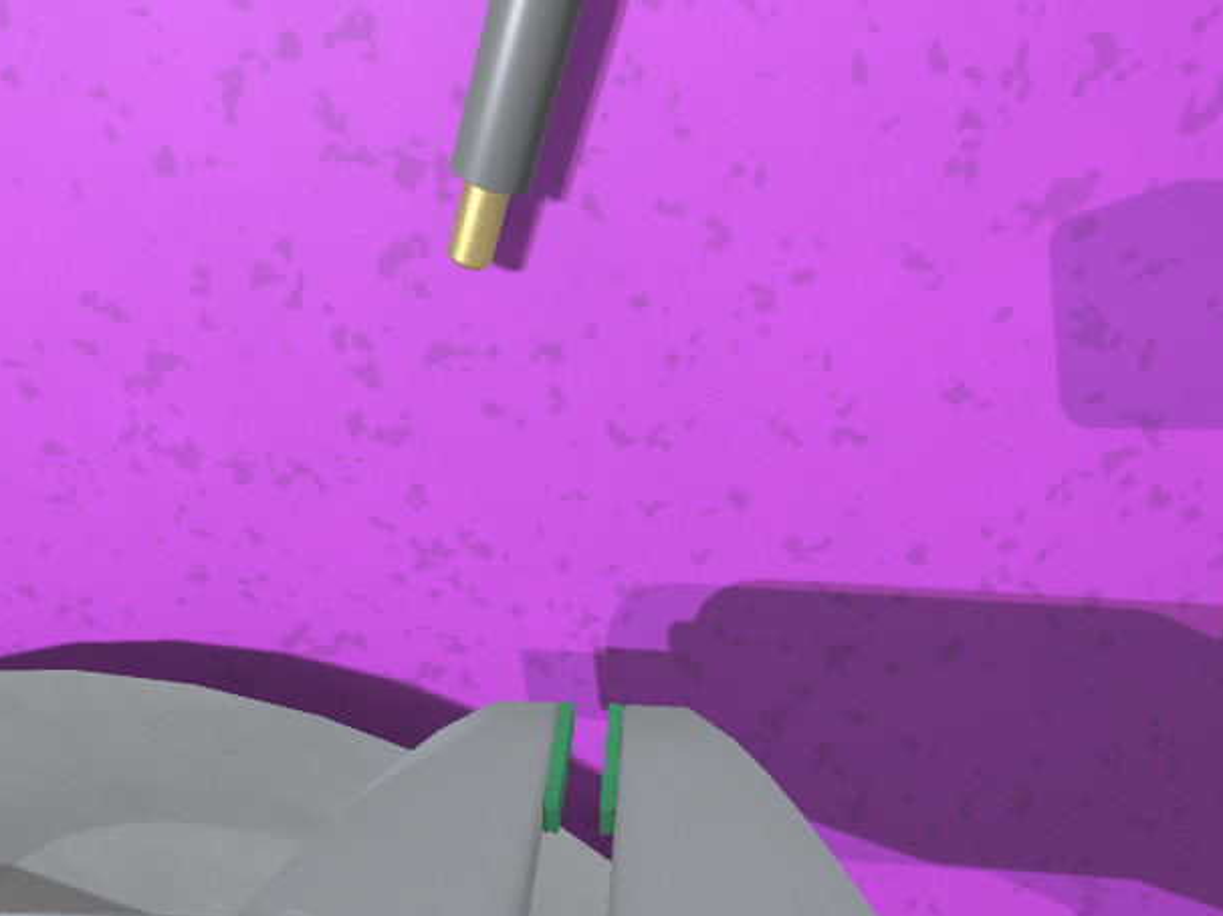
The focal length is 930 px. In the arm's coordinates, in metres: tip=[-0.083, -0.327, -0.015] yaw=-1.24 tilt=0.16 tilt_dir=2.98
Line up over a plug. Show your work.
Plug: pixel (507, 116)
Spot straight below the gripper: (623, 565)
Error right in the image ≈ -0.012 m
Error up in the image ≈ 0.066 m
Image right, in the arm's axes = (cos(yaw), sin(yaw)) = (cos(-1.24), sin(-1.24)) = (0.325, -0.946)
Image up, in the arm's axes = (-sin(yaw), cos(yaw)) = (0.946, 0.325)
Move = error right · image right + error up · image up = -0.012 · (0.325, -0.946) + 0.066 · (0.946, 0.325) = (0.059, 0.033) m
Goal = tip + move = (-0.083, -0.327) + (0.059, 0.033) = (-0.024, -0.294) m
Distance to move = √(0.059² + 0.033²) = 0.068 m
Lined up already (within 0.02 m)? 0.068 ≥ 0.02, so no
